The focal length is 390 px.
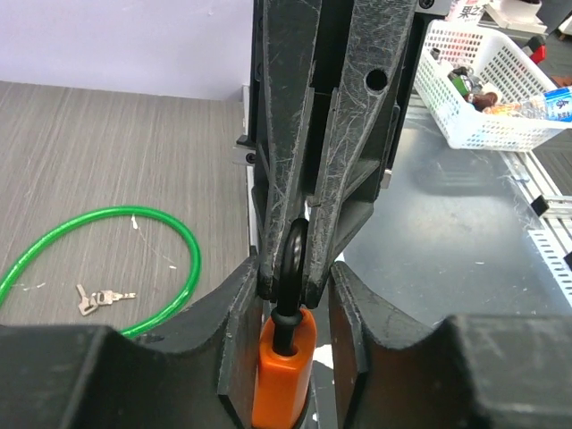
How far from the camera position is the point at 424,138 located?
0.745 m

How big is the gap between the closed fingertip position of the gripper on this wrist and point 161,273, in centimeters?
37.0

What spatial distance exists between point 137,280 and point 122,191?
145 mm

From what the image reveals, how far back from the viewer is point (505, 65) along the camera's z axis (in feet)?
2.805

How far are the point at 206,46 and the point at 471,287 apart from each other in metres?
0.579

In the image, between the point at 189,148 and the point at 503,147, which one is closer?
the point at 189,148

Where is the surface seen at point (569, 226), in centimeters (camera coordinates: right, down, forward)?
(50.0, 2.1, 65.5)

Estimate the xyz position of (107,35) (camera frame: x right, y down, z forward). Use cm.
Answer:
(-29.2, -29.4, 64.0)

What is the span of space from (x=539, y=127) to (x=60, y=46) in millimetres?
837

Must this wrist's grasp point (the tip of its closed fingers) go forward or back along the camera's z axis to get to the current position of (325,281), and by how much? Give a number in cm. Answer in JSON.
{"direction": "back", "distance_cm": 2.2}

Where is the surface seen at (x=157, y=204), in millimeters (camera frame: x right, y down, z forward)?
(-179, -14, 546)

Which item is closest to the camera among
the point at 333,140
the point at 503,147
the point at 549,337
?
the point at 549,337

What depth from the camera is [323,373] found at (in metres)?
0.432

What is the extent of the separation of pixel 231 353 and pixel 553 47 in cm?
433.7

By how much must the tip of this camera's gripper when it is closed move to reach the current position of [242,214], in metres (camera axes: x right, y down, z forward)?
(-0.064, -0.019, 0.411)

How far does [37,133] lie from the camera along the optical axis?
1.944 ft

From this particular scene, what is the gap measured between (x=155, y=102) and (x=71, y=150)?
172 millimetres

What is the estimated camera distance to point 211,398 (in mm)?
60

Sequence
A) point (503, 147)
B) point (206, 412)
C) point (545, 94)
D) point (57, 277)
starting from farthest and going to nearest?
1. point (503, 147)
2. point (545, 94)
3. point (57, 277)
4. point (206, 412)

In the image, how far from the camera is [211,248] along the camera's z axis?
1.691 feet

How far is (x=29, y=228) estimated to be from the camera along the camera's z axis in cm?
49.0

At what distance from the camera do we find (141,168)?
1.911ft

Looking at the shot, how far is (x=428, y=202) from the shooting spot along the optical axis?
2.081ft

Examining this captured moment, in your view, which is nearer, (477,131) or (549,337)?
(549,337)

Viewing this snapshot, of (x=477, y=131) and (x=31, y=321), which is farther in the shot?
(x=477, y=131)

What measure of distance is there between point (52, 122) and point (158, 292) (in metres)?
0.350

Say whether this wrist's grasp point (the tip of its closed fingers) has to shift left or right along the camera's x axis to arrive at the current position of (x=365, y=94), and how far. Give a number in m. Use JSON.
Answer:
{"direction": "right", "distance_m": 0.025}
